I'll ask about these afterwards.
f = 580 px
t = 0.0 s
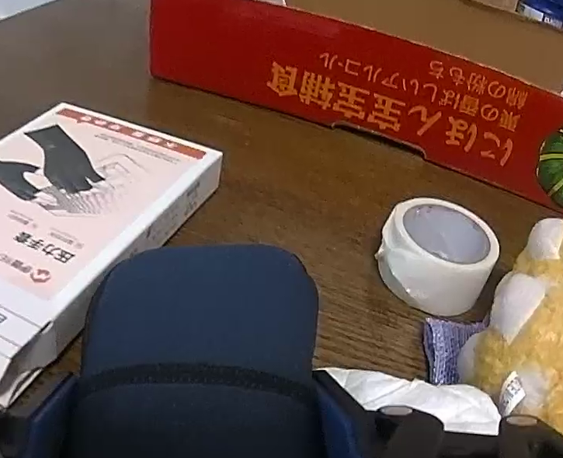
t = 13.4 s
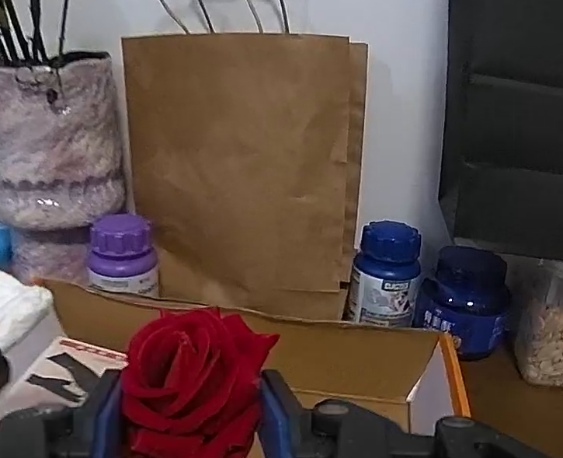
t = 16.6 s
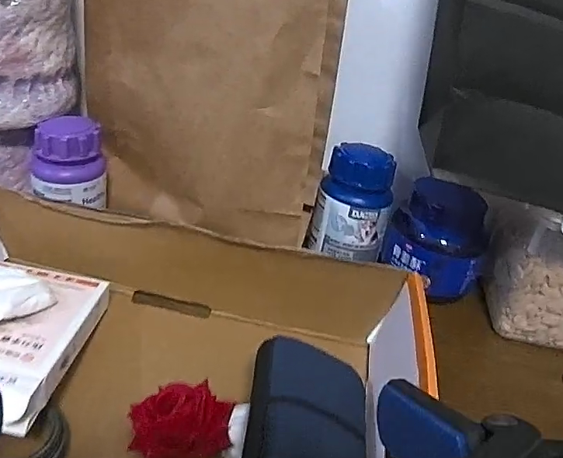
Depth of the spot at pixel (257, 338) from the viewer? 40.1cm
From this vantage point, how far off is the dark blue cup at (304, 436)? 27.7cm
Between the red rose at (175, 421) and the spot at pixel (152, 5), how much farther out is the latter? 12.9cm
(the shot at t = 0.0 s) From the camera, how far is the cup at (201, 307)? 12.6cm
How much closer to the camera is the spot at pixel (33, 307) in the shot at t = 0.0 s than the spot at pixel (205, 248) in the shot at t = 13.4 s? 34.0cm
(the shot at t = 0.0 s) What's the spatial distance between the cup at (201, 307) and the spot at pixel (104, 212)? 10.7cm
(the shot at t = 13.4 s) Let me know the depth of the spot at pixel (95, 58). 51.1cm
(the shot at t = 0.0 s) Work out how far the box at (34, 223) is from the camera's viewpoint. 20.2cm
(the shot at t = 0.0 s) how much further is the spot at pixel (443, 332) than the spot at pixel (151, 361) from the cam 10.5cm
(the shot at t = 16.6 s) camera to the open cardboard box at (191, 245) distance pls 39.1cm
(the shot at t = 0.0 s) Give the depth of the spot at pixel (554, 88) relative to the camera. 49.4cm
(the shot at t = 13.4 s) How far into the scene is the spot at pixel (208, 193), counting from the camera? 49.4cm
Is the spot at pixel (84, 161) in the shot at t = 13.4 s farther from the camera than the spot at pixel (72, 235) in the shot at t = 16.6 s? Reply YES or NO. YES
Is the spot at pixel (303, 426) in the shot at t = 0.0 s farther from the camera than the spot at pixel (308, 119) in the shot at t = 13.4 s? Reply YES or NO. NO
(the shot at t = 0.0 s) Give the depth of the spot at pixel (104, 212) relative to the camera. 21.6cm
